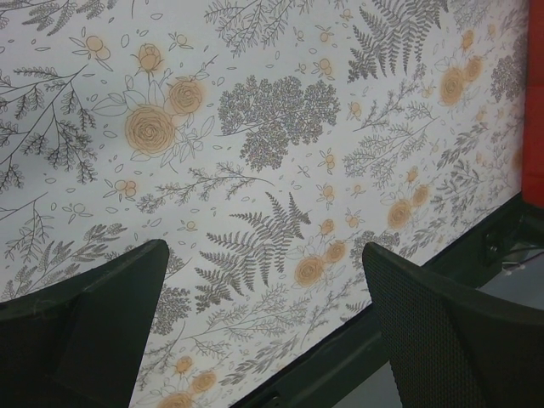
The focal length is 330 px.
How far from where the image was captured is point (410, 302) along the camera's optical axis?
0.099 meters

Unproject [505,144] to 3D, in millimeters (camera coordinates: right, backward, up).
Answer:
(365, -500, 94)

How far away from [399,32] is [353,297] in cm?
32.5

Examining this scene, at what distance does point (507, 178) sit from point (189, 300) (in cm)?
52.4

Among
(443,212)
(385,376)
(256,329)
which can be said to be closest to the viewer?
(256,329)

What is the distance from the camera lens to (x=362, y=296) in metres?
0.456

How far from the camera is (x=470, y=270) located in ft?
1.837

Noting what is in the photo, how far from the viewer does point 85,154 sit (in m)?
0.258

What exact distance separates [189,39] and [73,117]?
0.355 feet

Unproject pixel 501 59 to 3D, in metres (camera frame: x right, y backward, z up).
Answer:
(0.316, -0.440, 0.196)

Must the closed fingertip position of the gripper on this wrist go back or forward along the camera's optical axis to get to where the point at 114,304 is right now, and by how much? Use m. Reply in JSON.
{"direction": "back", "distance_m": 0.050}

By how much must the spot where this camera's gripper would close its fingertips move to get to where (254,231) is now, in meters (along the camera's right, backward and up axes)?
(-0.010, -0.199, -0.008)

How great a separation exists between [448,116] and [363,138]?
141 millimetres

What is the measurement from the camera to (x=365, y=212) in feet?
1.347

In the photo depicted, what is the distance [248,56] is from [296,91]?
5.7cm

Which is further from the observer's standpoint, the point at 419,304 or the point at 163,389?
the point at 163,389

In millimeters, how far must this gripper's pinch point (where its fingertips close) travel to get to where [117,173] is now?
178

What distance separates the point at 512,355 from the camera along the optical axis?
0.058 m

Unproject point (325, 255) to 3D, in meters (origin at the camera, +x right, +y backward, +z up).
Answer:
(0.072, -0.403, -0.058)

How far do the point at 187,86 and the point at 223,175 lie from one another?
8.4cm

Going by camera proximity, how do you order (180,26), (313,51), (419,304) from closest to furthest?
(419,304), (180,26), (313,51)

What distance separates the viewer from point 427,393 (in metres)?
0.089

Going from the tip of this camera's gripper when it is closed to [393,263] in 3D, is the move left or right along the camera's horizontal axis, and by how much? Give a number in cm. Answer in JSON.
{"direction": "right", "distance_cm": 4.5}

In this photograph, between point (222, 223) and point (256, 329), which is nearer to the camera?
point (222, 223)

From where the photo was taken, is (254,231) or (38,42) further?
(254,231)

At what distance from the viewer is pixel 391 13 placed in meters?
0.342

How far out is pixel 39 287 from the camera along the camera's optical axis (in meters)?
0.272
